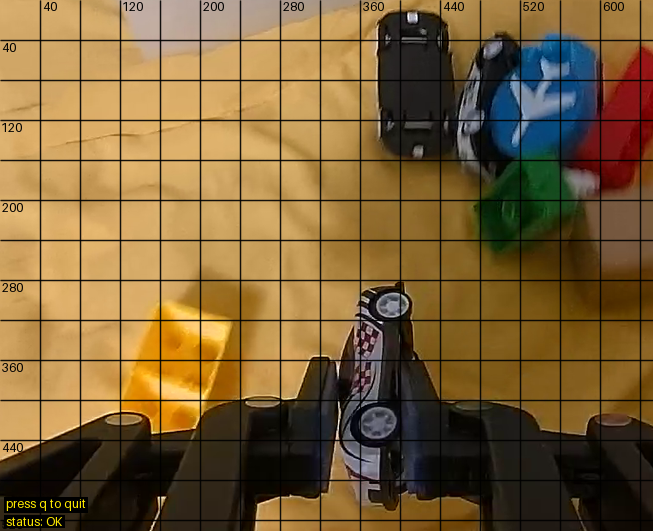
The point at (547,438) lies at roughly 93 millimeters from the camera.
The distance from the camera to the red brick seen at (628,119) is 214 millimeters.
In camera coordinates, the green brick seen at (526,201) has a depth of 199 millimeters.
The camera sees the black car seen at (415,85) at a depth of 238 millimeters.
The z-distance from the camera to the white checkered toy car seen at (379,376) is 136 millimeters.
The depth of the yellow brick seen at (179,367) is 189 millimeters.
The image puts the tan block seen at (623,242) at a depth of 186 millimeters.
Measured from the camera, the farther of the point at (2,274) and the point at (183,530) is the point at (2,274).
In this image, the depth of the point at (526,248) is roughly 213 millimeters.
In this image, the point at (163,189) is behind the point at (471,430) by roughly 136 millimeters.
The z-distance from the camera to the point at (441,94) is 235 millimeters.
